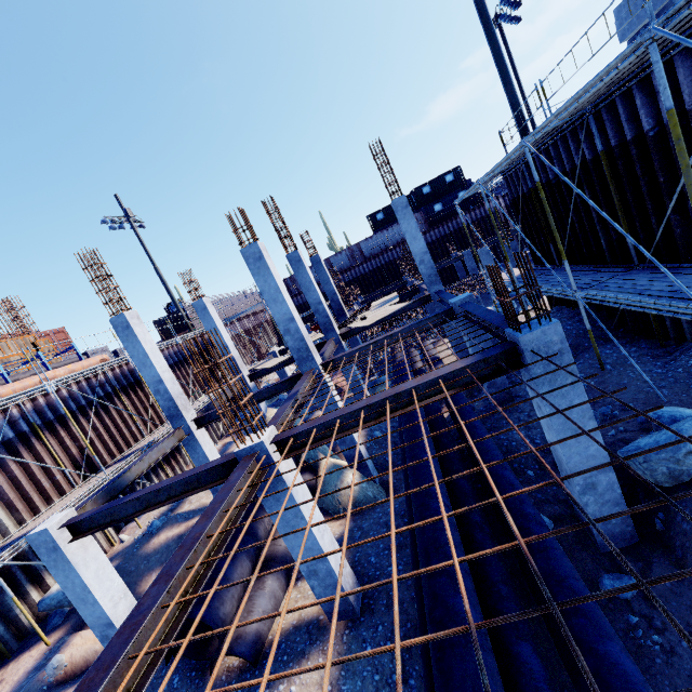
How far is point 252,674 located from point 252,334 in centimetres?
2908

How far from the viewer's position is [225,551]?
25.0 ft

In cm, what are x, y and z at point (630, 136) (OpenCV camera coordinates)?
(605, -444, 734)

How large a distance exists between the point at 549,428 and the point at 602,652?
2752mm

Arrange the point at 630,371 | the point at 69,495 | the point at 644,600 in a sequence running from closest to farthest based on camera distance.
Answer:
the point at 644,600
the point at 630,371
the point at 69,495

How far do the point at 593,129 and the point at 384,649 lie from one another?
35.0ft

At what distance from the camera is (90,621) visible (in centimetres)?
730

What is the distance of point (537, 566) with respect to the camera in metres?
4.79

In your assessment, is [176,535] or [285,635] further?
[176,535]

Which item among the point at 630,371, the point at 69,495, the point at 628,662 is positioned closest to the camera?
the point at 628,662

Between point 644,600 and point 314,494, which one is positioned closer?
point 644,600

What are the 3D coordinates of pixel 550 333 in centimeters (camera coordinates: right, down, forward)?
(299, -18, 504)

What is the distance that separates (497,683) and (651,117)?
378 inches

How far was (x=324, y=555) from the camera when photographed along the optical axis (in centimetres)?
310

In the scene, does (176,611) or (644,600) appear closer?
(176,611)

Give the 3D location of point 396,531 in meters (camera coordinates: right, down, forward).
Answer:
(0.43, 1.59, 2.97)

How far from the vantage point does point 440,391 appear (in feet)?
18.7

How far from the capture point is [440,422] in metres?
9.84

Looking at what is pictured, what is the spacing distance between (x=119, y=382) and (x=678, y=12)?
68.6ft

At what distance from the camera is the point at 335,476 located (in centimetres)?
1125

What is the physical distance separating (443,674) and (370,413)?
10.4 ft

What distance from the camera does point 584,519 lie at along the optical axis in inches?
232

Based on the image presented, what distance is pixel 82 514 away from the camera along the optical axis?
23.5 ft
